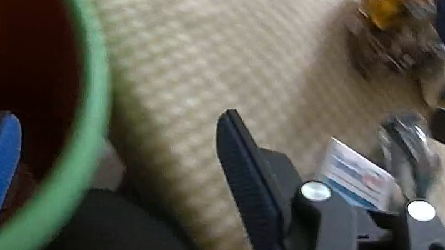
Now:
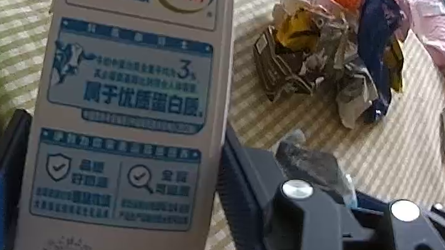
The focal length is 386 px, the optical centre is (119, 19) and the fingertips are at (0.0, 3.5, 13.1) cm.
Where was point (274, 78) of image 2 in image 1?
[370, 59]
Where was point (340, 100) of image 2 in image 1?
[423, 79]
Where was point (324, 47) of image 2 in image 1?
[411, 28]
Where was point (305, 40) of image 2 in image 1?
[398, 22]
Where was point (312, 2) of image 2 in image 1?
out of view
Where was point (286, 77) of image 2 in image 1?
[380, 57]
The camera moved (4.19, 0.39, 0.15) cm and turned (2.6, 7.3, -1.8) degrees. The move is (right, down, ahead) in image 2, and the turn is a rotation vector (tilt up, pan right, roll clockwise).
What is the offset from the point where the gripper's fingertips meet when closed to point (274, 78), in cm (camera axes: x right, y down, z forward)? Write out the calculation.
Match in image 1: (370, 59)
Lens distortion: too large to triangulate
Depth by eye ≈ 26.1 cm
Right of the camera ≈ 11.1 cm
Down from the camera ≈ 4.3 cm
From the fingertips = (right, down, depth) - fingertips = (11.1, 4.3, 26.1) - (0.0, 3.5, 13.1) = (11.1, 0.8, 13.0) cm
Is that point where the fingertips would close? no
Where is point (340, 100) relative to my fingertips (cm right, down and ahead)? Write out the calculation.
Match in image 1: (423, 79)
Lens distortion: too large to triangulate
Depth by eye ≈ 28.4 cm
Right of the camera ≈ 18.7 cm
Down from the camera ≈ 6.9 cm
From the fingertips = (right, down, depth) - fingertips = (18.7, 6.9, 28.4) - (0.0, 3.5, 13.1) = (18.7, 3.4, 15.3) cm
Is that point where the fingertips would close? no
